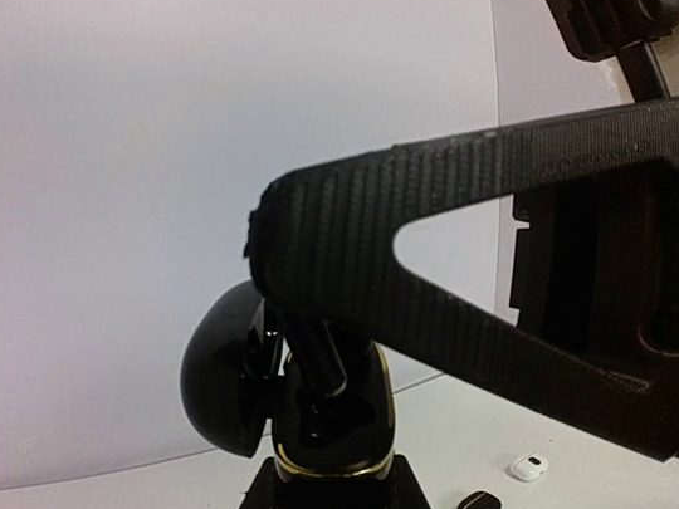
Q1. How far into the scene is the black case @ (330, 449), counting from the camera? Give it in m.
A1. 0.079 m

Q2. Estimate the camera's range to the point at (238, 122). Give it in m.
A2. 0.570 m

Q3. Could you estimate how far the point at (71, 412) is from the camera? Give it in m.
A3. 0.486 m

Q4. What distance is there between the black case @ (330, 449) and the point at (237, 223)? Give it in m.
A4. 0.540 m

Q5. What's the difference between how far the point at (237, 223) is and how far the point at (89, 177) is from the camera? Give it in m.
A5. 0.124 m

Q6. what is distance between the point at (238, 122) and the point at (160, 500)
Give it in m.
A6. 0.526 m

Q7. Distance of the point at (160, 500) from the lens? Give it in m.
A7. 0.461 m

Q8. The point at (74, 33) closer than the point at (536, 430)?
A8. yes

